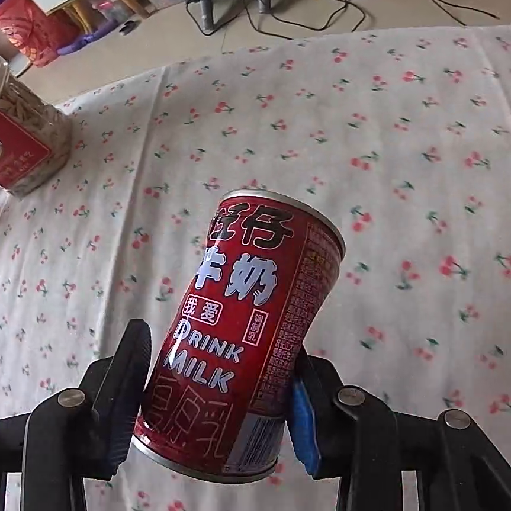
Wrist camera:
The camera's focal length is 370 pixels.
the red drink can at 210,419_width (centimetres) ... 3.5
